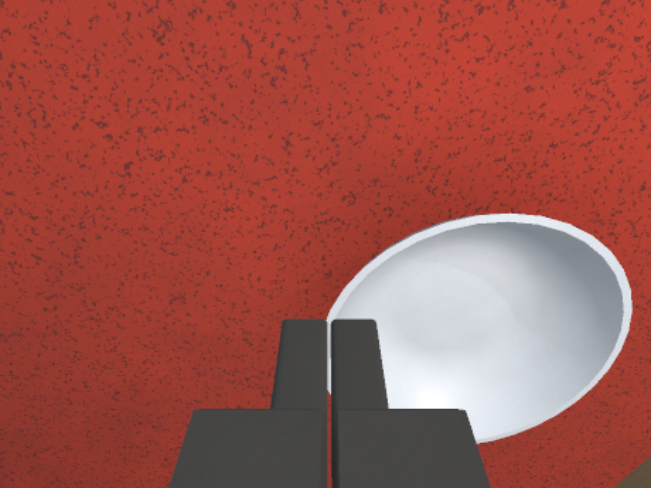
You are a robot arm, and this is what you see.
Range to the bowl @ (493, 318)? Approximately 190 mm
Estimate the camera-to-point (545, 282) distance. Approximately 175 mm
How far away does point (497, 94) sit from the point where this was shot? Approximately 144 mm
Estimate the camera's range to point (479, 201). Approximately 165 mm
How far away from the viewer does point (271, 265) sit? Approximately 176 mm
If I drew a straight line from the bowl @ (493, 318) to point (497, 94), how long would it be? Approximately 98 mm
